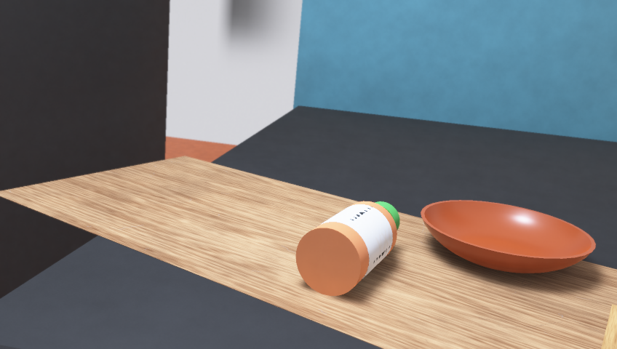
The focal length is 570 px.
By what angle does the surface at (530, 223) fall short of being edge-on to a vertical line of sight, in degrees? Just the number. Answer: 42
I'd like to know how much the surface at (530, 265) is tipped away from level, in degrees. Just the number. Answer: 48
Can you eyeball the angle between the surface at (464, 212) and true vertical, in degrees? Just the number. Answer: 41
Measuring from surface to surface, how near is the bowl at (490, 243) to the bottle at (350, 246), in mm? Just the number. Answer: 19
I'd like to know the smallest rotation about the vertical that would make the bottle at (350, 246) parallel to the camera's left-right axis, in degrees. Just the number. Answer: 64
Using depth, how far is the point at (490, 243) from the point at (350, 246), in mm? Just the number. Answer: 185
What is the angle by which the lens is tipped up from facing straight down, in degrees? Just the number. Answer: 76
